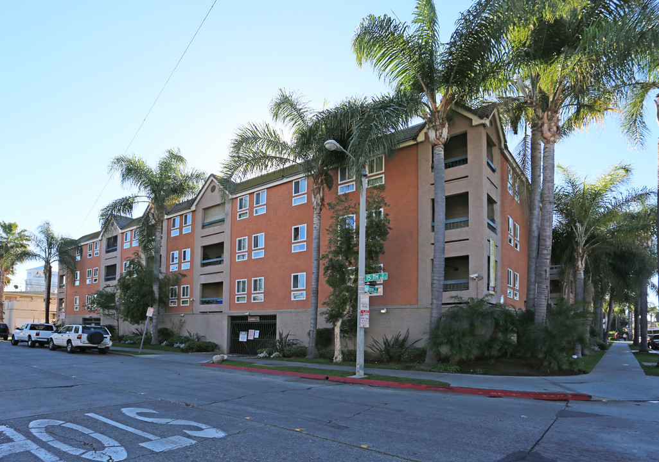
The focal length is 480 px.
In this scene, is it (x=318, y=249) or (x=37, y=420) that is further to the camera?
(x=318, y=249)

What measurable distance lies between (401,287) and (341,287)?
331 centimetres

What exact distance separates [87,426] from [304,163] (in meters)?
16.6

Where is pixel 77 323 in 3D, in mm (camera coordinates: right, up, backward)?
(-27245, -9961, -52281)

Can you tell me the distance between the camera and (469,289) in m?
20.5

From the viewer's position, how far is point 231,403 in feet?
34.1

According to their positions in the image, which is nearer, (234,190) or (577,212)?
(577,212)

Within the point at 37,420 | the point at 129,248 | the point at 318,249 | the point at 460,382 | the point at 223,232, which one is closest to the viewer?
the point at 37,420

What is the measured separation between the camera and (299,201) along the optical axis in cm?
2780

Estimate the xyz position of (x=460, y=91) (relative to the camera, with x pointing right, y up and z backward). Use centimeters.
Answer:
(509, 541, -1873)

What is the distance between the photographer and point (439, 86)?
18.7 m

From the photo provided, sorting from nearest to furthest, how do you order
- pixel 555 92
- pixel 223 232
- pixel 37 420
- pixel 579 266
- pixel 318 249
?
1. pixel 37 420
2. pixel 555 92
3. pixel 318 249
4. pixel 579 266
5. pixel 223 232

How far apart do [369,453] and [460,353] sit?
1112cm

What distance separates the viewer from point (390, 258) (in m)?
23.0

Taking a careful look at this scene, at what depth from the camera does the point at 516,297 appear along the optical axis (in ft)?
87.0

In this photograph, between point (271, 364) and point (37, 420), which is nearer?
point (37, 420)

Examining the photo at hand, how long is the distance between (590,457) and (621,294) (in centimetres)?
4105

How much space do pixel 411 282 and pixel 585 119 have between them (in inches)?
409

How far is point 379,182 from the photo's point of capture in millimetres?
24234

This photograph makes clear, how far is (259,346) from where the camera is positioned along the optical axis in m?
29.1

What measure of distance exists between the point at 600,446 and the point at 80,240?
57.3 metres

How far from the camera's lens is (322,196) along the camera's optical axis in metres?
23.7

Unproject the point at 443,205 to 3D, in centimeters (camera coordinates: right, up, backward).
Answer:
(441, 98, -1872)
